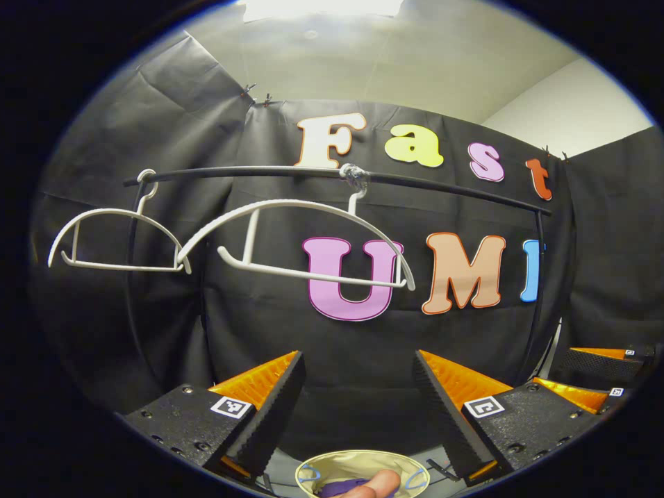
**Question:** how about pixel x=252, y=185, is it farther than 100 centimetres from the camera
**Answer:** Nope.

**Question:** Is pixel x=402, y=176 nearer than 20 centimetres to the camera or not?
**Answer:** Nope.

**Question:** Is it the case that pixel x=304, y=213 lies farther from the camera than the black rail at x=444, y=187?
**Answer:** Yep.

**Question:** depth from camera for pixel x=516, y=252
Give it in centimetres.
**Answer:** Approximately 57.8 centimetres.

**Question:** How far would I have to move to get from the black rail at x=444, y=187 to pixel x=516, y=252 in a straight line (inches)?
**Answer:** Approximately 21.6 inches.

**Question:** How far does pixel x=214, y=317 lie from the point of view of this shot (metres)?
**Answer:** Approximately 0.589 metres.

